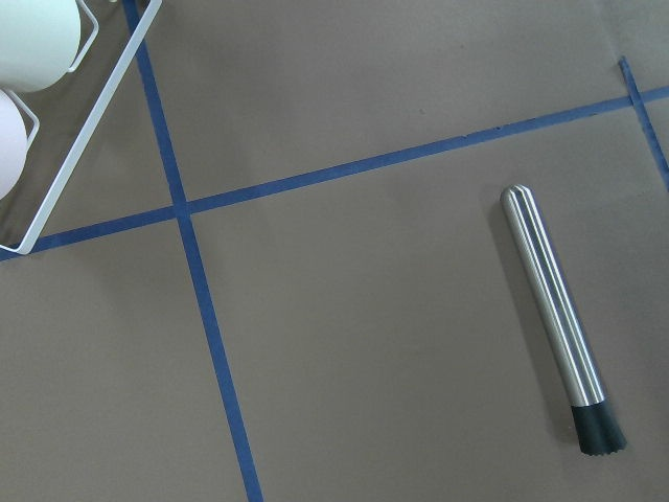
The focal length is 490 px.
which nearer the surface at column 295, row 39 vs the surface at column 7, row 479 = surface at column 7, row 479
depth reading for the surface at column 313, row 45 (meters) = 0.399
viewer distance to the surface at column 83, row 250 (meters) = 0.350
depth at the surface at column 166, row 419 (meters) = 0.339
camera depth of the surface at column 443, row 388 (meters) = 0.368
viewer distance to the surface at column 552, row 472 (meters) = 0.368
